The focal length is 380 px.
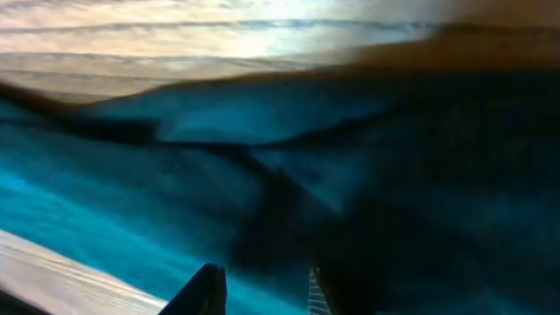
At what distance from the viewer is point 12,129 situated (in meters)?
0.165

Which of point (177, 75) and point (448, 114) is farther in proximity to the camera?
point (177, 75)

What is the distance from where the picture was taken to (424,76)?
3.26 inches

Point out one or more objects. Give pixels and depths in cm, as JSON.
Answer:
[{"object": "fabric", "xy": [387, 171], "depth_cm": 9.9}]

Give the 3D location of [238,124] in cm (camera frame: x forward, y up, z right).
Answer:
(11.0, 1.0, -1.2)

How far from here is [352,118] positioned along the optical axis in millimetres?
95

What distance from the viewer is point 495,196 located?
91 mm

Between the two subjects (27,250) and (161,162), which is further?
(27,250)

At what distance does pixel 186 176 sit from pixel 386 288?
0.250 ft

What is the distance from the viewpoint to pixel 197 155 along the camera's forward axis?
0.129m

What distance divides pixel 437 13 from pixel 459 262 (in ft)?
0.225

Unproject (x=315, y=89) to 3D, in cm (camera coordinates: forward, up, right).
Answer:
(9.5, 1.7, 0.9)

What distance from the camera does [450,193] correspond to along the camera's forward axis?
95 mm

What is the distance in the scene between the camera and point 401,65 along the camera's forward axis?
0.083m

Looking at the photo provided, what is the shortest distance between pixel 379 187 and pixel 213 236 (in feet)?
0.227

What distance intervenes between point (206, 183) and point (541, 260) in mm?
98

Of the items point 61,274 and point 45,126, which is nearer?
point 45,126

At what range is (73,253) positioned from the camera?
25.1 cm
